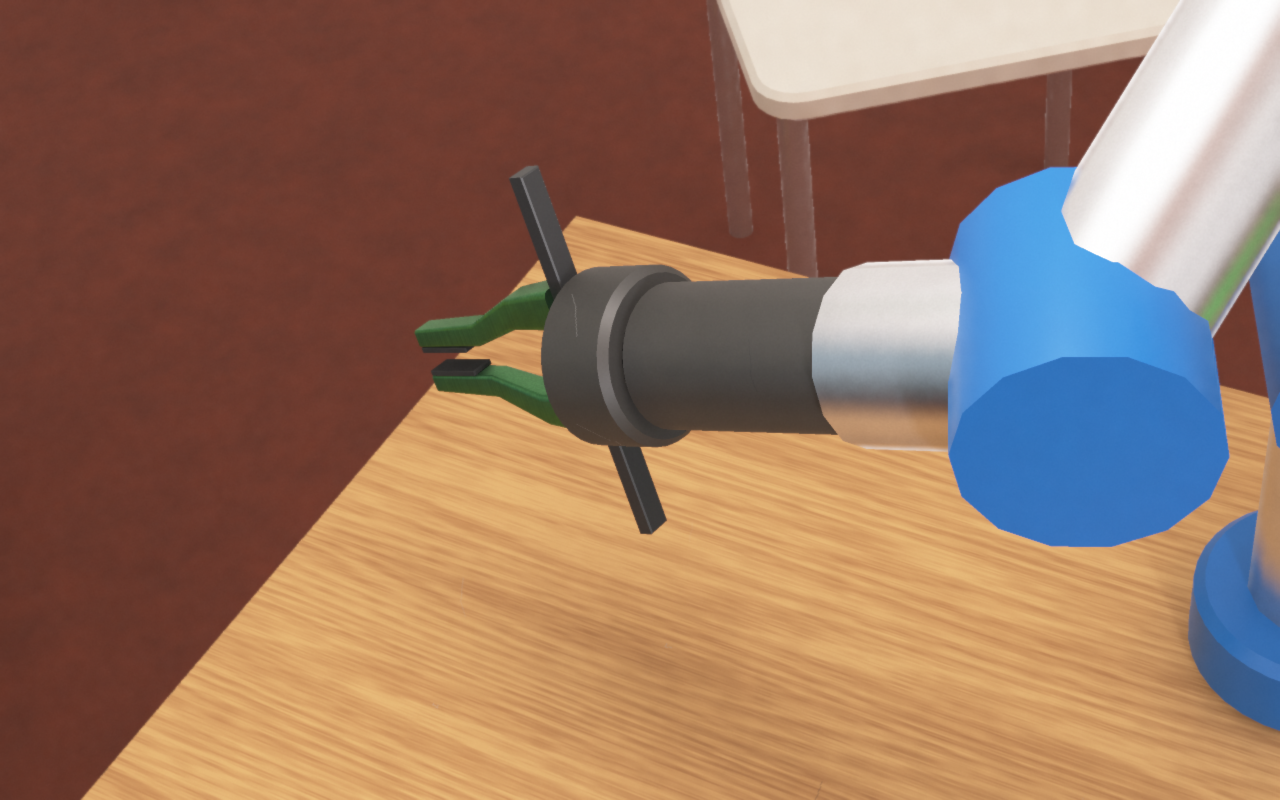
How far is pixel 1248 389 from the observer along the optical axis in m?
2.159

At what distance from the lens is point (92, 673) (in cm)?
204.5

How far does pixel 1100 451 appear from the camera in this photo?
1.742 feet

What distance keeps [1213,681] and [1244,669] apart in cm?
2.4

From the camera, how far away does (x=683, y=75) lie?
8.791 ft

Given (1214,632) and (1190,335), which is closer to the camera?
(1190,335)

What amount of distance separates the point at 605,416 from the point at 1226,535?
27.6 centimetres

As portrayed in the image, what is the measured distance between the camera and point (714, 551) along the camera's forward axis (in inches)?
33.70

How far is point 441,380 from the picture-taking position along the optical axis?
72.6 centimetres

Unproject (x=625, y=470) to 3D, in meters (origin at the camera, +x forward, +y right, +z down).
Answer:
(0.691, -0.005, 0.023)

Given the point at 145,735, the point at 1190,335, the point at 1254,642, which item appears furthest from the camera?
the point at 145,735

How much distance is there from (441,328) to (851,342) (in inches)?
7.29

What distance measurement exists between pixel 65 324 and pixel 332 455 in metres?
0.430

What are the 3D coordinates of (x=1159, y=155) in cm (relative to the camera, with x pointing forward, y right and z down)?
(53.6, 13.4, -6.3)

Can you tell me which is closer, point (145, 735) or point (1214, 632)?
point (1214, 632)

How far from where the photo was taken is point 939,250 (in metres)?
2.373

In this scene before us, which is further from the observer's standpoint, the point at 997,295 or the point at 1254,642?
the point at 1254,642

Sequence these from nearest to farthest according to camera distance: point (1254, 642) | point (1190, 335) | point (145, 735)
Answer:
point (1190, 335), point (1254, 642), point (145, 735)

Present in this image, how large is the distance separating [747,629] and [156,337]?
5.592 ft

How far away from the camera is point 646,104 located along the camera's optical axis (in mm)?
2642

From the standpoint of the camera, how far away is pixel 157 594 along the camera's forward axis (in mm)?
2113

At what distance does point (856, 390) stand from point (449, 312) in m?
1.831

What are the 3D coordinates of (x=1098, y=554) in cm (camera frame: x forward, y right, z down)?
(83.3, 18.3, 6.2)
